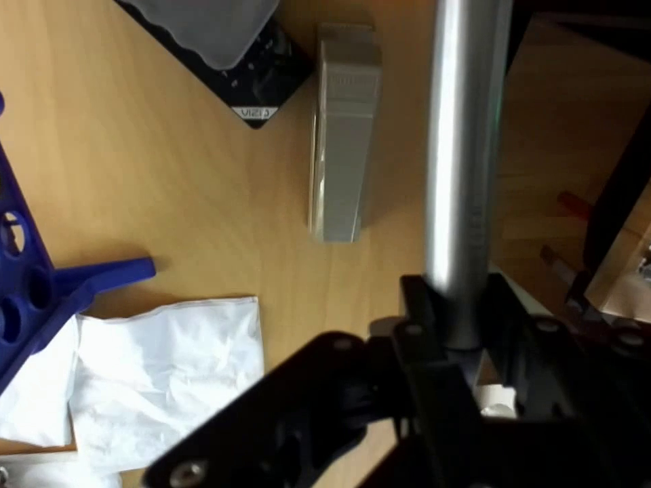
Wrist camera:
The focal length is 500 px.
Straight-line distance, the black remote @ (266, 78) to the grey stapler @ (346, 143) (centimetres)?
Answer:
5.8
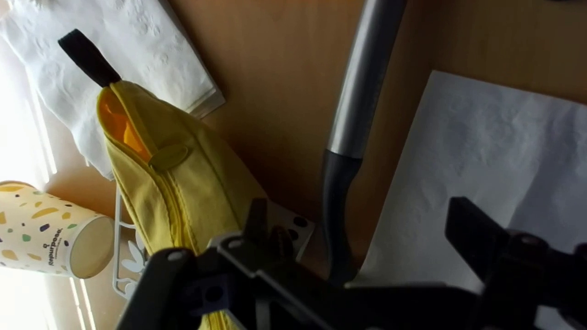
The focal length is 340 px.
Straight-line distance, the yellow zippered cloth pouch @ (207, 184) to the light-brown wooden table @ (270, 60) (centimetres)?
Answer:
9.3
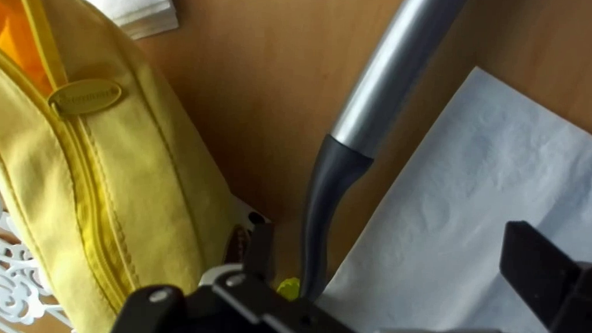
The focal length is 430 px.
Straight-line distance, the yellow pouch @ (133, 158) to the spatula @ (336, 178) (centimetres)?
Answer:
8.6
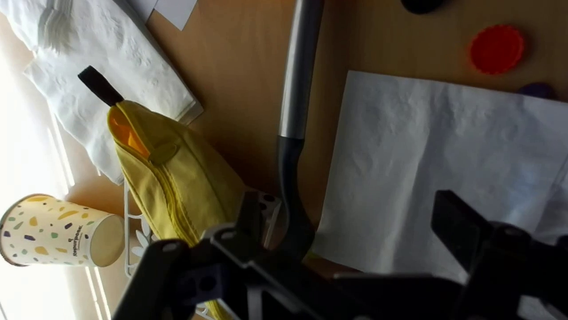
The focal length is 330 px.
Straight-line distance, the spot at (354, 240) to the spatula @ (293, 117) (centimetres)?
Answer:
11.7
